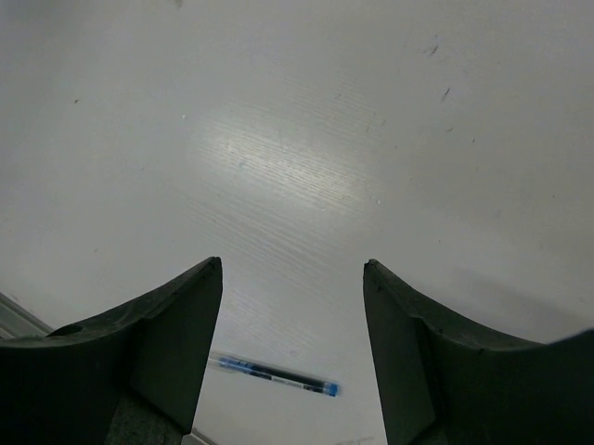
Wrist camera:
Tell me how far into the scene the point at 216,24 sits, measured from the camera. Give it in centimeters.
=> The point at 216,24 sits about 34.7 cm away.
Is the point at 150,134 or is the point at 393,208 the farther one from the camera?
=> Looks like the point at 150,134.
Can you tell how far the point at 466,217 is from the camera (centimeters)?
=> I'd estimate 28.0 cm.
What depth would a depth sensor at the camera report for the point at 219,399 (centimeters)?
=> Roughly 34.5 cm from the viewpoint.
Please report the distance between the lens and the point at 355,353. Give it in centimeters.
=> That's 30.5 cm.
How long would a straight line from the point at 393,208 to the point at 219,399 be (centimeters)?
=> I get 24.2 cm.
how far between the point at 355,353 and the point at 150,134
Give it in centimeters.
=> Straight line: 29.0 cm.
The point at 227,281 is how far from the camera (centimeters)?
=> Estimated at 34.3 cm.
